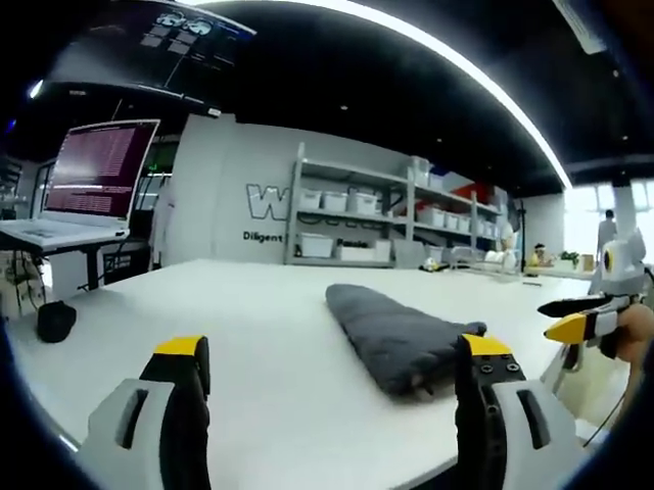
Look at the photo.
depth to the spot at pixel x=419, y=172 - 112.4 inches
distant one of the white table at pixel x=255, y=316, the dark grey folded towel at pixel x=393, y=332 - The white table
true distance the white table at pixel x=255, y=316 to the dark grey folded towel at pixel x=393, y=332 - 9.6 inches
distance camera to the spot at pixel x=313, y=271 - 41.9 inches
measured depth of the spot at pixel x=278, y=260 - 113.4 inches
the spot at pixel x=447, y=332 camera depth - 7.7 inches
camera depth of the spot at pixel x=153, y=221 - 73.4 inches
